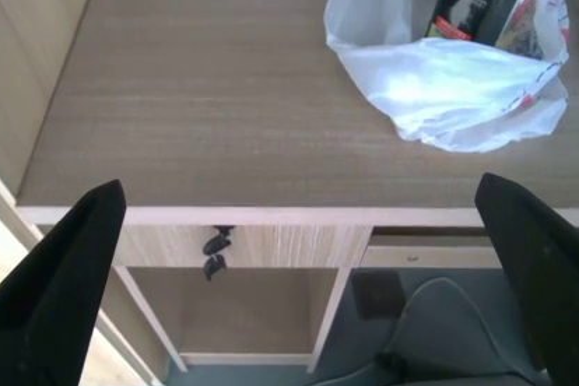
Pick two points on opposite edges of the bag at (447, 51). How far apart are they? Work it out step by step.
Actual span ≈ 19.8 cm
Opposite edges: (334, 50), (567, 54)
Apparent span = √((567 - 334)² + (54 - 50)²) = 233 px
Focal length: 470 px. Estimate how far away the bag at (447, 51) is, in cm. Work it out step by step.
Depth = focal length × actual span / apparent span = 470 × 19.8 / 233 = 39.9 cm
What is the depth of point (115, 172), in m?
0.407
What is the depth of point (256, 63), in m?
0.486
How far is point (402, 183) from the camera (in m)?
0.401
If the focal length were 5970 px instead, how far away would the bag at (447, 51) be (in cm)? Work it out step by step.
Depth = focal length × actual span / apparent span = 5970 × 19.8 / 233 = 507.3 cm
